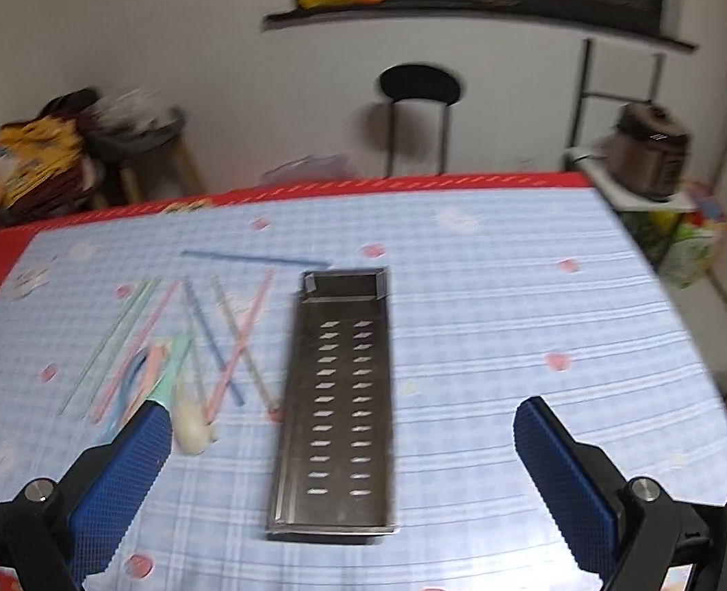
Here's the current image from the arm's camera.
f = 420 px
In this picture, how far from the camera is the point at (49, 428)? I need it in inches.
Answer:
14.8 in from the camera.
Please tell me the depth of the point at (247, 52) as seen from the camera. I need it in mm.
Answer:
Roughly 1124 mm.
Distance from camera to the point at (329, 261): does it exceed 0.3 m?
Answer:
yes
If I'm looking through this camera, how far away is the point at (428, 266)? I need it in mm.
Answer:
The depth is 533 mm.
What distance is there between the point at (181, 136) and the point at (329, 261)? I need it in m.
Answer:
It comes to 1.016 m.
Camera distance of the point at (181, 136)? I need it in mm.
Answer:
Around 1242 mm.
